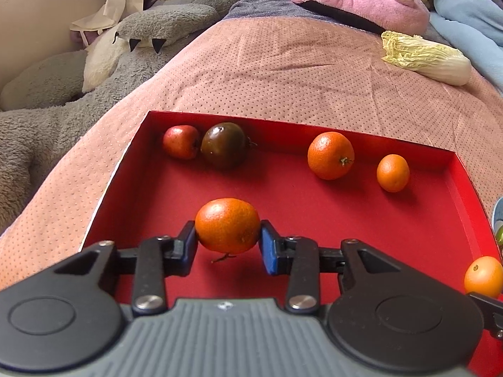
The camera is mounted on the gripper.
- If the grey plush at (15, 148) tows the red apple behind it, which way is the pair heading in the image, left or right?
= left
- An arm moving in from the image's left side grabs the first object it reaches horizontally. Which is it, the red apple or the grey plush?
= the grey plush
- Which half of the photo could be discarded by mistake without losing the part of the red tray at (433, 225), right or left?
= left
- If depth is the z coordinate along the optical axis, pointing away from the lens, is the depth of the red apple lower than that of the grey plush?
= yes
